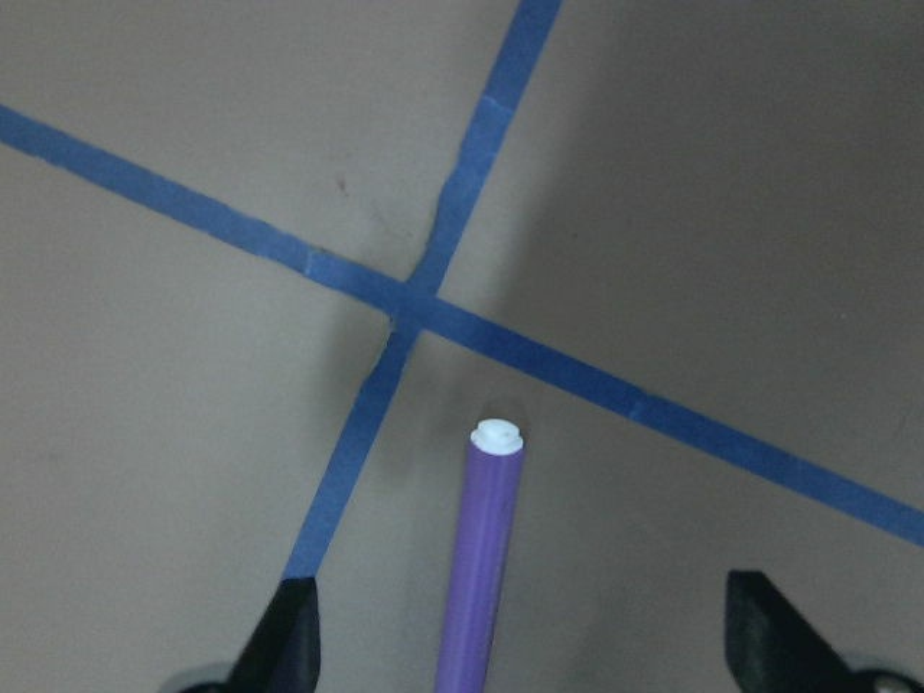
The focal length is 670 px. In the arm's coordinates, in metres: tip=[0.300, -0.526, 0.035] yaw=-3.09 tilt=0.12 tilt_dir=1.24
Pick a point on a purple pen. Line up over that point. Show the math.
Purple pen: at (495, 448)
Spot straight below the gripper: (514, 519)
Offset right in the image: about -0.006 m
Offset up in the image: about 0.023 m
Image right, in the arm's axes = (cos(yaw), sin(yaw)) = (cos(-3.09), sin(-3.09)) = (-0.999, -0.052)
Image up, in the arm's axes = (-sin(yaw), cos(yaw)) = (0.052, -0.999)
Move = offset right * image right + offset up * image up = -0.006 * (-0.999, -0.052) + 0.023 * (0.052, -0.999) = (0.007, -0.023) m
New position = tip + move = (0.300, -0.526) + (0.007, -0.023) = (0.307, -0.549) m
Length of the move = sqrt(0.007^2 + (-0.023)^2) = 0.024 m
Lined up before moving (within 0.02 m)? 0.024 >= 0.02, so no
